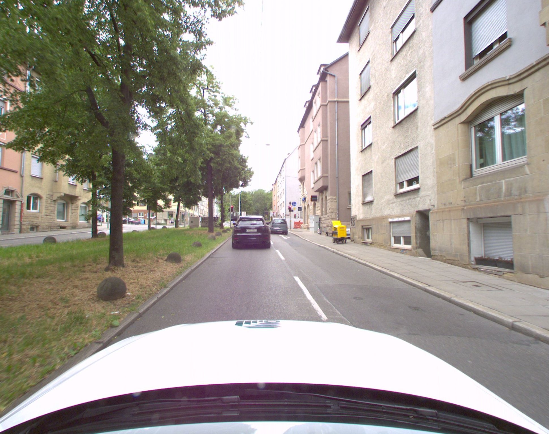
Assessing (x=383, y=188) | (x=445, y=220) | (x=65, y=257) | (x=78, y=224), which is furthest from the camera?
(x=78, y=224)

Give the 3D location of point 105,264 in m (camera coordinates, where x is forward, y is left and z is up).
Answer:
(6.87, 4.45, -1.24)

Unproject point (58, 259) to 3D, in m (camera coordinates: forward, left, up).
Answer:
(7.19, 6.03, -1.16)

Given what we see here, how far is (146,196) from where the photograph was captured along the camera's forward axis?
20.5 metres

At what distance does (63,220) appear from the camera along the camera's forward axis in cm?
2535

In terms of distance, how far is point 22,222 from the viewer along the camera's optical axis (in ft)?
66.4

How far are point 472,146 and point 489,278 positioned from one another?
4081 mm

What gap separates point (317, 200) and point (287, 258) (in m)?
19.4

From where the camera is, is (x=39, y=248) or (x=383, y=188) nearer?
(x=39, y=248)

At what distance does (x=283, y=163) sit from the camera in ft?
200

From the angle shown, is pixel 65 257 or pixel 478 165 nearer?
pixel 65 257

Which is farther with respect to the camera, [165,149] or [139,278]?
[165,149]

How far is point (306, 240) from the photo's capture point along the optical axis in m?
21.2

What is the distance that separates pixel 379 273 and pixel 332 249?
5809 mm

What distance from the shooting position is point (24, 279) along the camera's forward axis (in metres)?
4.92

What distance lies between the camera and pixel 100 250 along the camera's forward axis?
9.13 m

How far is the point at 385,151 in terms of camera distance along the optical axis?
555 inches

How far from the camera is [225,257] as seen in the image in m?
10.6

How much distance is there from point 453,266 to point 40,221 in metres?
29.0

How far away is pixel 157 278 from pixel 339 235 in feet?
43.9

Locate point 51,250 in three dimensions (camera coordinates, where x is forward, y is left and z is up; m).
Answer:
(8.89, 7.72, -1.14)

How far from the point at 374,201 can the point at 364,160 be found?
2.86m

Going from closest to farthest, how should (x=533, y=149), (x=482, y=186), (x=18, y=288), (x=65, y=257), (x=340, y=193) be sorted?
(x=18, y=288)
(x=533, y=149)
(x=65, y=257)
(x=482, y=186)
(x=340, y=193)
